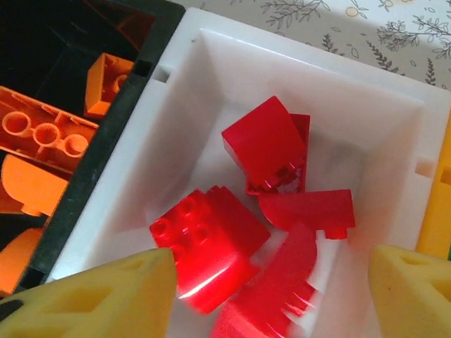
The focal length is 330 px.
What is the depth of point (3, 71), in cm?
19.0
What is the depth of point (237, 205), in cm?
17.2
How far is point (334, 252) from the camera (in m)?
0.187
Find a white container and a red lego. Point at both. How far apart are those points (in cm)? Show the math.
White container: at (379, 121), depth ~ 15.7 cm
Red lego: at (213, 234), depth ~ 14.2 cm
Offset in the image plane ~ 9.3 cm
Depth offset = 15.7 - 14.2 = 1.5 cm
Total distance = sqrt(offset in the image plane**2 + depth offset**2) = sqrt(9.3**2 + 1.5**2) = 9.4 cm
